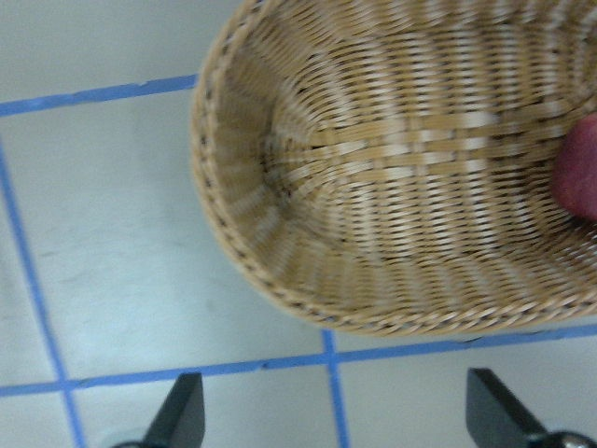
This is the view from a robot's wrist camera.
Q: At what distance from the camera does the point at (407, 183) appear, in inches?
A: Roughly 13.0 in
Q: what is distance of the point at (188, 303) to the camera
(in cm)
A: Roughly 36.0 cm
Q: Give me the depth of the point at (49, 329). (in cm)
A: Roughly 37.0 cm
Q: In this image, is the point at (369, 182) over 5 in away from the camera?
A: Yes
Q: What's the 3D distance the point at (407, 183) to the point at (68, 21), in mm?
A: Roughly 280 mm
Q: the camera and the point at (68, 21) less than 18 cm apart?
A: No
